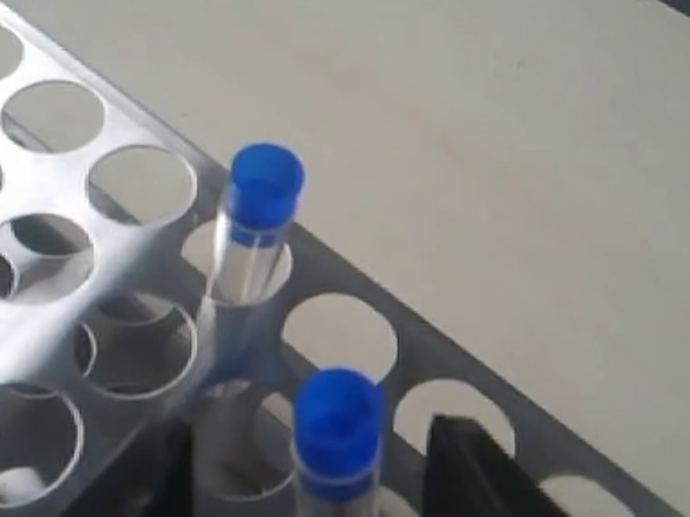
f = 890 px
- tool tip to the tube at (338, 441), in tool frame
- I'd say 0.3 centimeters to the right, 0.7 centimeters up and 0.2 centimeters back.
